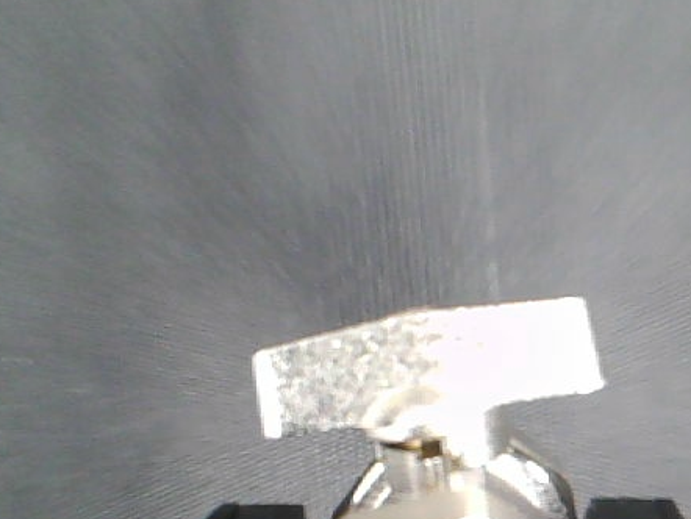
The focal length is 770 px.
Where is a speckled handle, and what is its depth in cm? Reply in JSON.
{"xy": [429, 369], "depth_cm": 10.2}
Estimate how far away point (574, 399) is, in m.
0.213
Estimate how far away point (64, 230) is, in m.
0.213
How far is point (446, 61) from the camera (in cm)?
20.2
